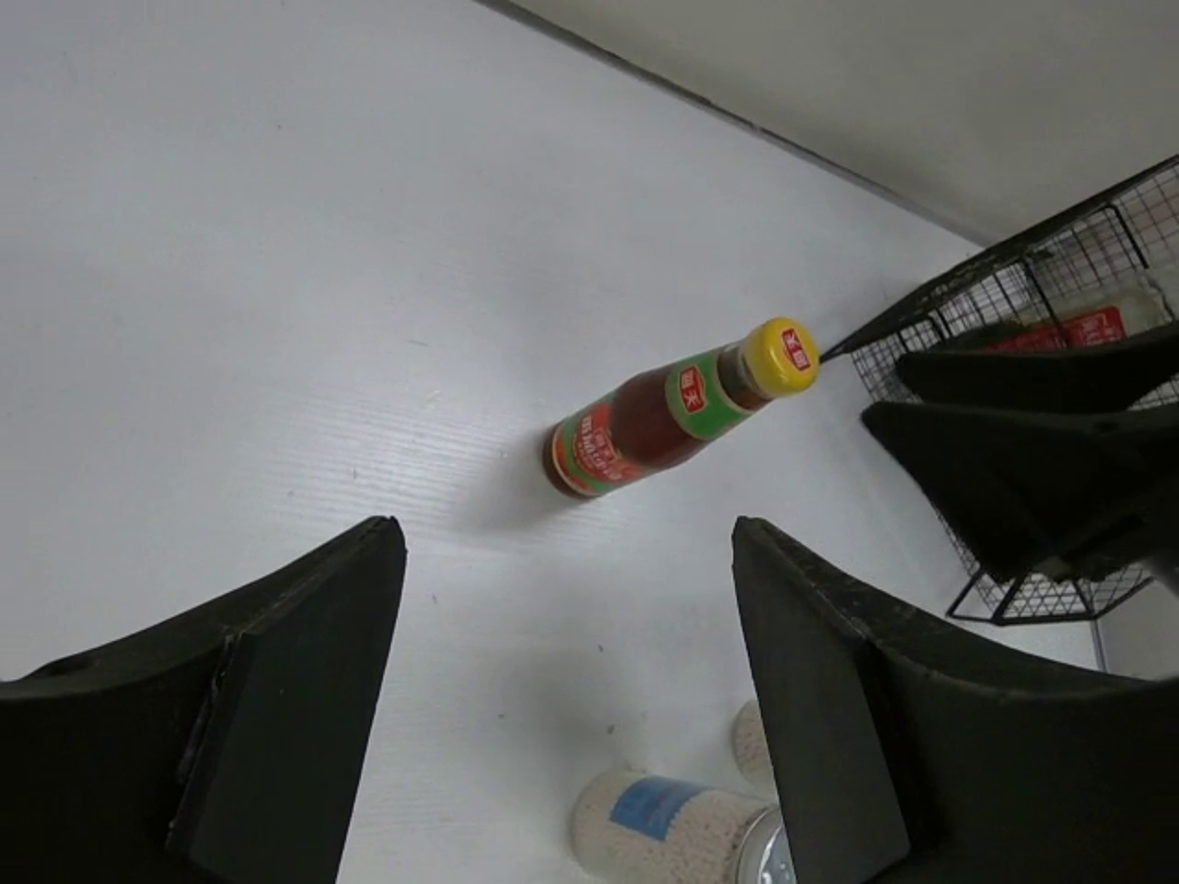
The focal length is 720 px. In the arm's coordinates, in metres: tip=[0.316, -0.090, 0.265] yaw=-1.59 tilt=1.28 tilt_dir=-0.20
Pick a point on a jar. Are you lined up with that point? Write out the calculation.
Jar: at (645, 829)
Where the gripper would land if lowered straight down: (324, 635)
Gap right in the image ≈ 0.146 m
Gap up in the image ≈ -0.091 m
Image right, in the arm's axes = (cos(yaw), sin(yaw)) = (cos(-1.59), sin(-1.59)) = (-0.019, -1.000)
Image up, in the arm's axes = (-sin(yaw), cos(yaw)) = (1.000, -0.019)
Move = gap right * image right + gap up * image up = 0.146 * (-0.019, -1.000) + (-0.091) * (1.000, -0.019) = (-0.094, -0.144) m
Goal = tip + move = (0.316, -0.090) + (-0.094, -0.144) = (0.222, -0.234) m
Length of the move = sqrt((-0.094)^2 + (-0.144)^2) = 0.172 m
Lined up (within 0.02 m)? 0.172 >= 0.02, so no
